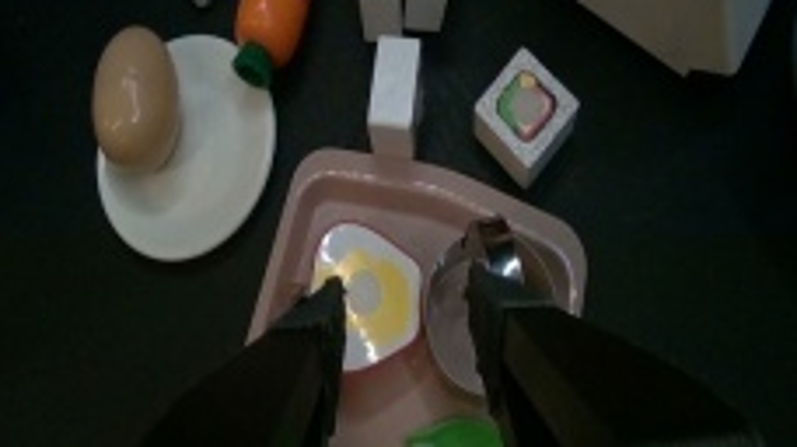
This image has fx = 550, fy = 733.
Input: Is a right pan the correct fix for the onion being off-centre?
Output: No.
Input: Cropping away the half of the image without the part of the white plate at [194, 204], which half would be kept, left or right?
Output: Left.
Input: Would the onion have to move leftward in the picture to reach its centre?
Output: No.
